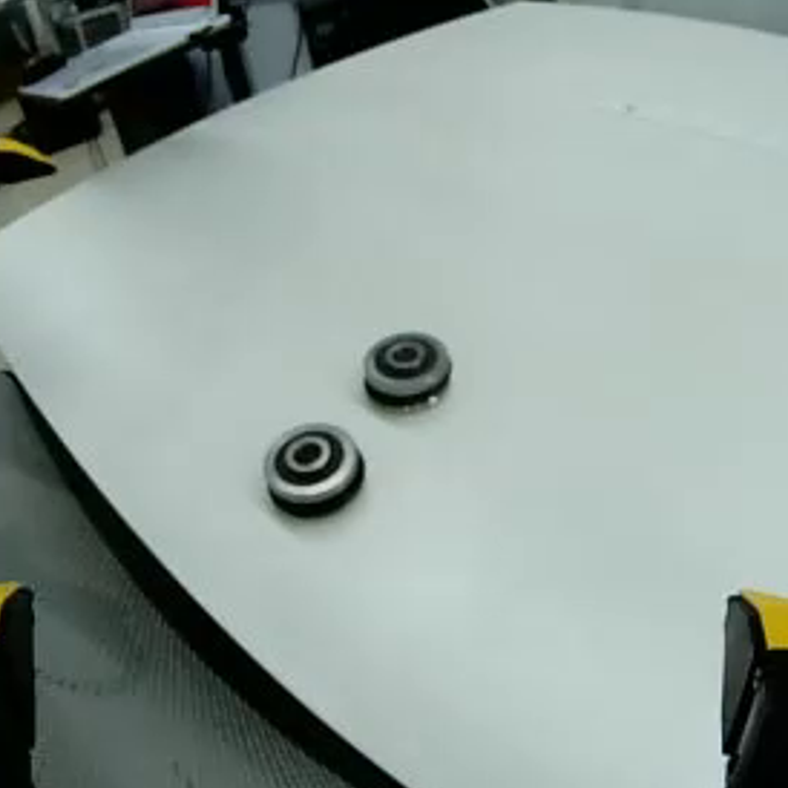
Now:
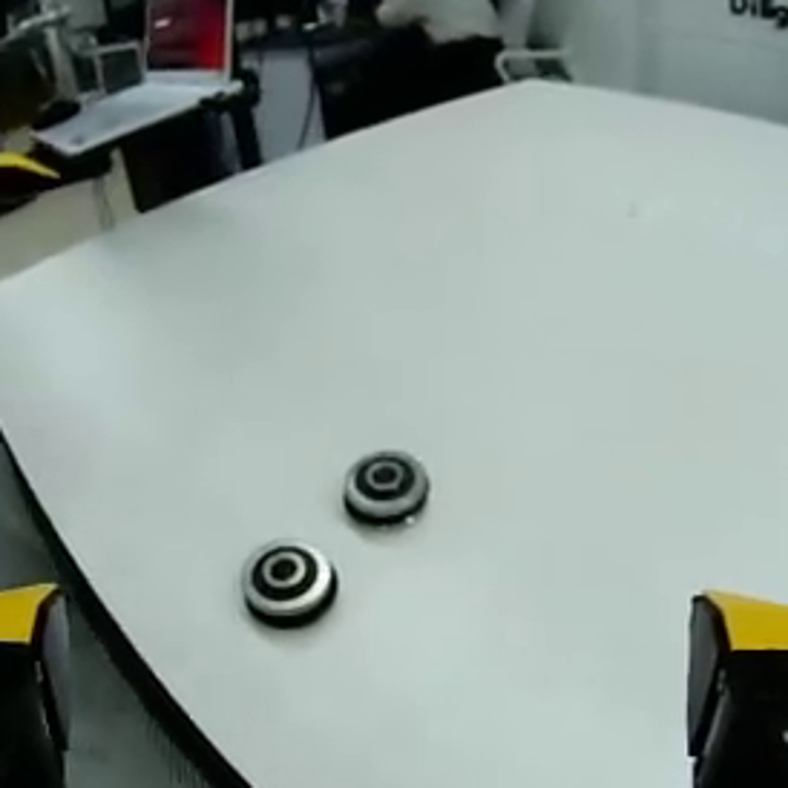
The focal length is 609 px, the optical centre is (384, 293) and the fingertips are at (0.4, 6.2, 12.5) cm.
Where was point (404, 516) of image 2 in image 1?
[426, 395]
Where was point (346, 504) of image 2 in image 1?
[367, 386]
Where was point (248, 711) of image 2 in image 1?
[277, 612]
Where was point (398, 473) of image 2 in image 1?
[419, 351]
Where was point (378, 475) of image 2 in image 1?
[398, 355]
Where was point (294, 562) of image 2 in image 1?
[318, 446]
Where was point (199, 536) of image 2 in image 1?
[216, 435]
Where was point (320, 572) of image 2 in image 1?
[345, 456]
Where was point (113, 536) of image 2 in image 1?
[123, 451]
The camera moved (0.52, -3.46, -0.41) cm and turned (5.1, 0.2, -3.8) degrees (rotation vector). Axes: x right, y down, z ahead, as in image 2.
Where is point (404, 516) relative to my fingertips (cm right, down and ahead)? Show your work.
Match in image 1: (426, 395)
Lens distortion: too large to triangulate
Estimated depth ≈ 28.5 cm
Right of the camera ≈ 1.0 cm
Down from the camera ≈ 10.9 cm
Offset = (right, down, depth) - fingertips = (1.0, 10.9, 28.5) - (0.4, 6.2, 12.5) = (0.6, 4.7, 16.0) cm
Between the fingers? no
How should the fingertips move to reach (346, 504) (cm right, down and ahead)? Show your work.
Match in image 1: (367, 386)
Lens distortion: too large to triangulate
Estimated depth ≈ 29.7 cm
Right of the camera ≈ -1.9 cm
Down from the camera ≈ 10.8 cm
Offset = (right, down, depth) - fingertips = (-1.9, 10.8, 29.7) - (0.4, 6.2, 12.5) = (-2.3, 4.6, 17.2) cm
Between the fingers? no
